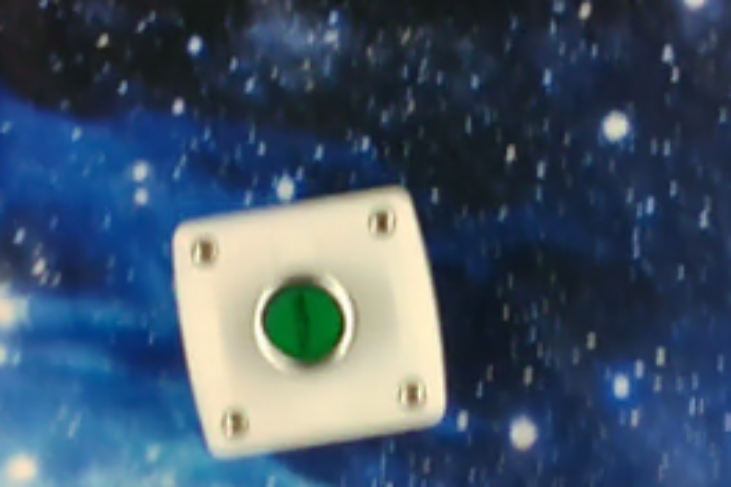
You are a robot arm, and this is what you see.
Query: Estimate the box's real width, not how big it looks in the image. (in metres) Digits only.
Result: 0.077
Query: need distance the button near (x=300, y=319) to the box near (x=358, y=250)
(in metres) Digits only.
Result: 0.028
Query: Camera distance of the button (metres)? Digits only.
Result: 0.362
